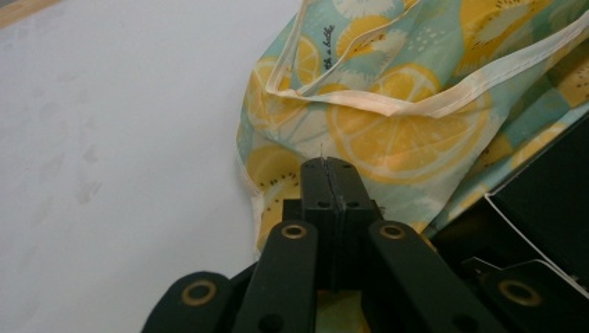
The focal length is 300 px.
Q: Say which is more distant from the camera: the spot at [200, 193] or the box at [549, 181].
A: The spot at [200, 193].
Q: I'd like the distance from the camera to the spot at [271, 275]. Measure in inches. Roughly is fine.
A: 2 in.
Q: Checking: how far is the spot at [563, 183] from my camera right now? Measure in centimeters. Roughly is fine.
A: 8 cm.
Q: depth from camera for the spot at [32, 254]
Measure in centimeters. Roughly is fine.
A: 14 cm.
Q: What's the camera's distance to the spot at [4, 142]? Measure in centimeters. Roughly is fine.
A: 17 cm.
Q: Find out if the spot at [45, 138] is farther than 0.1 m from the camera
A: Yes.
